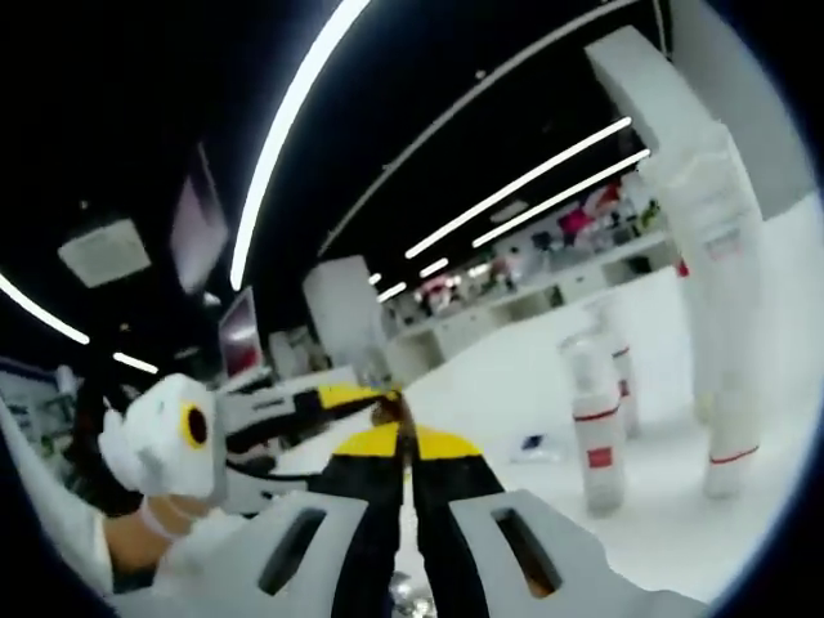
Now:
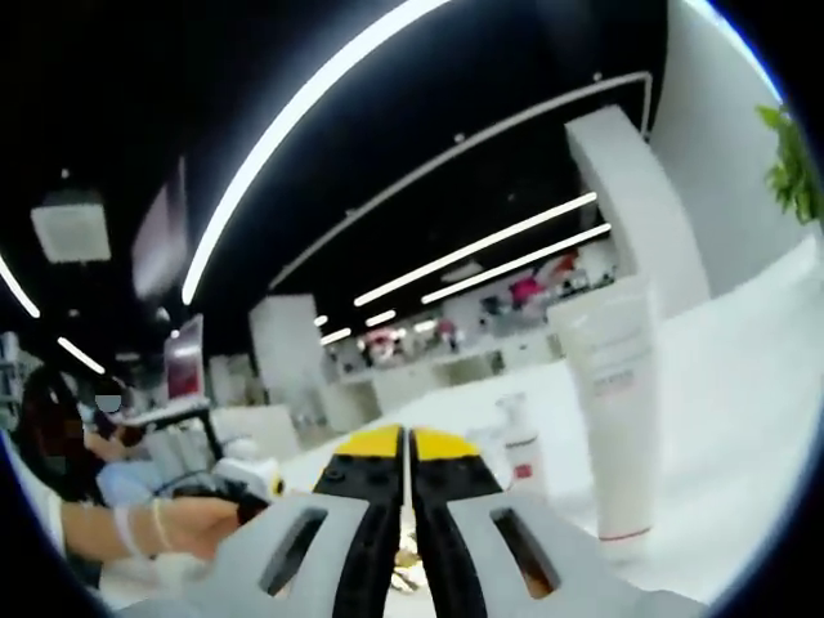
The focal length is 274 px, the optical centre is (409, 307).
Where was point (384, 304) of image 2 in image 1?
[435, 253]
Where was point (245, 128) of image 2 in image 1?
[257, 108]
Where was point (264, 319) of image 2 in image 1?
[318, 287]
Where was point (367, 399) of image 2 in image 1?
[430, 349]
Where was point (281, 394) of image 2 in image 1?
[343, 357]
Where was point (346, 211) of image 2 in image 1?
[383, 166]
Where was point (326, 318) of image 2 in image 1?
[379, 276]
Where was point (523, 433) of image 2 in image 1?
[615, 340]
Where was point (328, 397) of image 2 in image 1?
[391, 352]
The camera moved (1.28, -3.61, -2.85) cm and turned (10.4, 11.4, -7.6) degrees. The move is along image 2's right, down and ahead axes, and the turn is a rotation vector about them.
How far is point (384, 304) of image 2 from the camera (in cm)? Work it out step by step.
In image 1: (435, 253)
Lens distortion: small
Corrected for the turn = (435, 253) rotated by (-10.4, -11.4, 7.6) degrees = (384, 304)
Disparity in x = 384 - 384 = 0 px, too small to triangulate
Depth ≈ 546.0 cm
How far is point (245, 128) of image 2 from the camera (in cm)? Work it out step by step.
In image 1: (257, 108)
Lens distortion: too large to triangulate
Depth ≈ 159.1 cm
